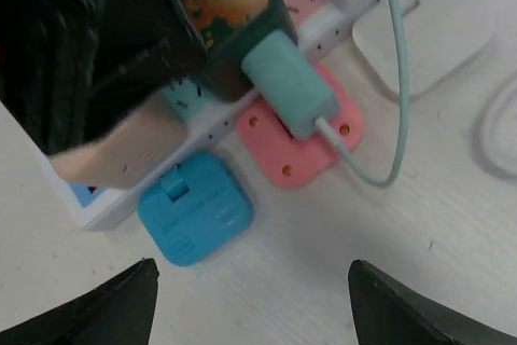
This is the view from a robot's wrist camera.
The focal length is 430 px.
If the pink adapter near (289, 161) slides right in the image, does the sideways gap between it and the long white power strip near (98, 209) get smaller?
Answer: no
From the camera's view, the space between the pink adapter near (289, 161) and the long white power strip near (98, 209) lies on which side of the long white power strip near (98, 209), right or left?
Answer: right
